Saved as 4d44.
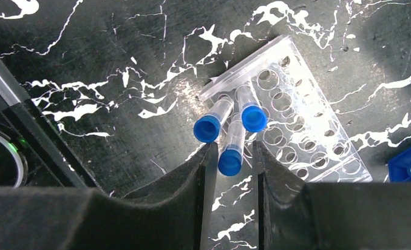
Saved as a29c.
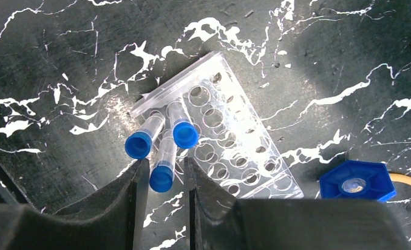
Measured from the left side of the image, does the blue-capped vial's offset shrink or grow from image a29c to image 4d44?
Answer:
grow
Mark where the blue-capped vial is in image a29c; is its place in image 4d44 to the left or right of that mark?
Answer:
right
